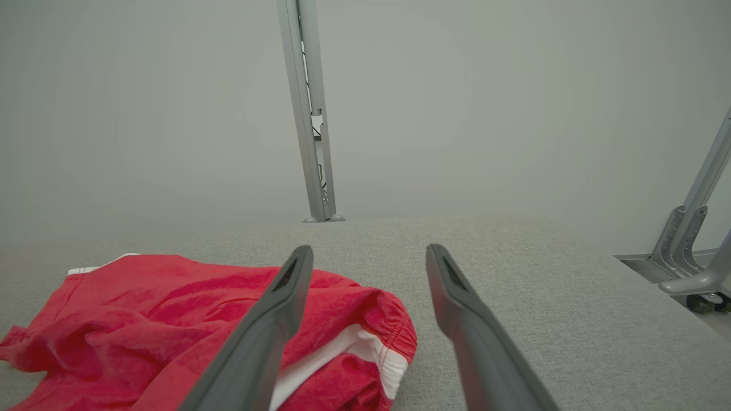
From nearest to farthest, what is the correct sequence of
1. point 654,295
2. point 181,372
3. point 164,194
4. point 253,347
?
point 253,347, point 181,372, point 654,295, point 164,194

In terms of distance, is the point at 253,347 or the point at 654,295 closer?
the point at 253,347

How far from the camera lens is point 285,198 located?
2.334 ft

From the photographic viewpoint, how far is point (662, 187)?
0.69 meters

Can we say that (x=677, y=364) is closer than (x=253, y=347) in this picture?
No

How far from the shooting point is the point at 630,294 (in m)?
0.27

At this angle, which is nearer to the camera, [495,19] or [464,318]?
[464,318]

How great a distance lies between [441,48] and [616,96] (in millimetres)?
405

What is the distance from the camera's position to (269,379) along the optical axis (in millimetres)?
69

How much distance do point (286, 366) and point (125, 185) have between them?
2.556 feet

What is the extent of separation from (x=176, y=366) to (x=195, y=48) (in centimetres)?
63.6

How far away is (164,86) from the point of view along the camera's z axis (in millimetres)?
583

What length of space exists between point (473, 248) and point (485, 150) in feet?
1.33

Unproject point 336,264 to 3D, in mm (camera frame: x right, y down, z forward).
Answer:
(-32, 41, 320)

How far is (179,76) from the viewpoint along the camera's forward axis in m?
0.58

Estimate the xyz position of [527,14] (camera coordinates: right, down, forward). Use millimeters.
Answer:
(317, -419, 534)

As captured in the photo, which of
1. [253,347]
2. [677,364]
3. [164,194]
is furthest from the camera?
[164,194]

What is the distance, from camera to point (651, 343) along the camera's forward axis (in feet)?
0.71

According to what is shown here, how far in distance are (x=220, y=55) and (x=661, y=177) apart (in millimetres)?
1072

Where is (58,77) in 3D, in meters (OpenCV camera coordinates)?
(-0.654, -0.322, 0.563)

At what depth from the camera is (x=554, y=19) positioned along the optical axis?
53.7cm

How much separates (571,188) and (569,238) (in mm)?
434

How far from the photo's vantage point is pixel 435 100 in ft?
2.01
